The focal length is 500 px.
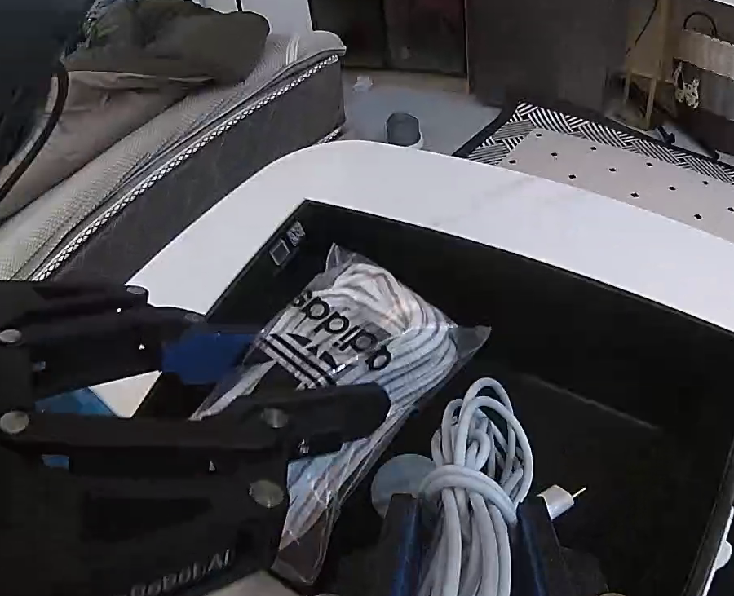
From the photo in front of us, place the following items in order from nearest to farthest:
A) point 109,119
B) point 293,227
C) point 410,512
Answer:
point 410,512
point 293,227
point 109,119

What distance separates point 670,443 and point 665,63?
1.910 meters

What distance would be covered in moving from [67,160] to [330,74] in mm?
609

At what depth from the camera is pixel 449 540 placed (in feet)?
0.323

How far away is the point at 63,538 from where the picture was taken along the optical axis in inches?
2.29

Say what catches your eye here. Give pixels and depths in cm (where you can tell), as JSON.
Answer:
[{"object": "coiled white cable", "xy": [475, 478]}, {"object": "bed", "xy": [182, 95], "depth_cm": 91.8}]

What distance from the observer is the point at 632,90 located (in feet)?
5.457

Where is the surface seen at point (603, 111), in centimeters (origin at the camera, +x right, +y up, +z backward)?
(79.9, 70.5, -157.4)

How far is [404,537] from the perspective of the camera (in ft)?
0.304

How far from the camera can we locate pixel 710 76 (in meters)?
1.306

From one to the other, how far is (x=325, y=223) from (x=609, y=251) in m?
0.162

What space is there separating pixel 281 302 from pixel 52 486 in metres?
0.150

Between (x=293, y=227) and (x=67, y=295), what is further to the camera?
(x=293, y=227)

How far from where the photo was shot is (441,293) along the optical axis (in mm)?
208

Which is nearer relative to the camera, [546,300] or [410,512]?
[410,512]

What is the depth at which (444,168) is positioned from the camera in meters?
0.353

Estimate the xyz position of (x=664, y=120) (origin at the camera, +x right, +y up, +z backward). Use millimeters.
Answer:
(1050, 719, -1559)

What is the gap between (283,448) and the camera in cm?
9.7
